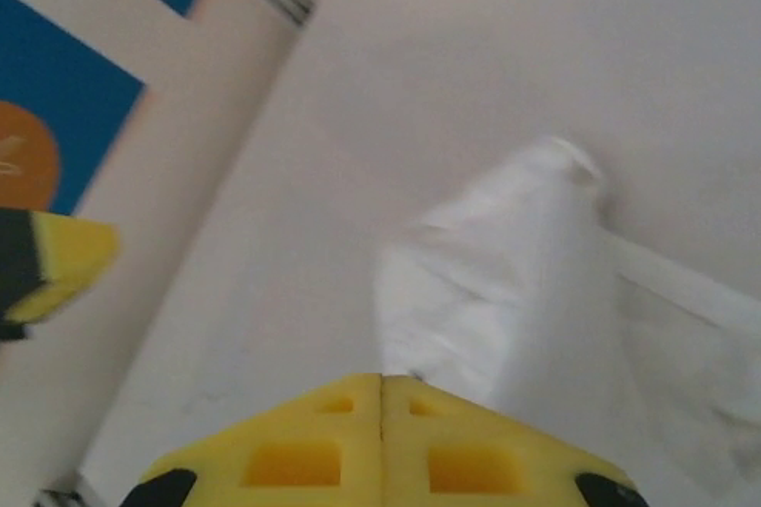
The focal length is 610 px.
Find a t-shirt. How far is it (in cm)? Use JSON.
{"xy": [519, 267], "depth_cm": 40.2}
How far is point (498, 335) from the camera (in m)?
0.369
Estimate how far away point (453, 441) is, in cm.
7.2
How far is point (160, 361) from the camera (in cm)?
67.9
